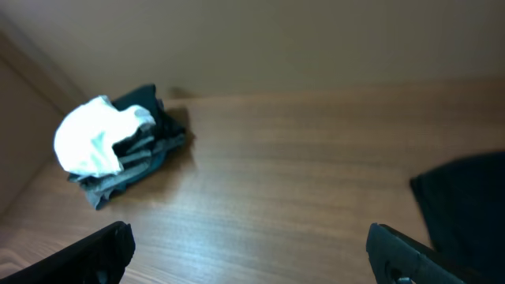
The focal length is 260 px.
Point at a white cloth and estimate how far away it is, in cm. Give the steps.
Location: (95, 126)
Edge pixels: (73, 173), (117, 110)
Size in pixels = √((117 - 73)² + (173 - 110)²) = 77 px
Physical size ≈ 18.5 cm
Depth = focal length · physical size / size in pixels = 260 · 18.5 / 77 = 62.5 cm
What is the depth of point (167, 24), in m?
0.640
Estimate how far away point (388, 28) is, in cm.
51.7
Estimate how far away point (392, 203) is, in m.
0.442
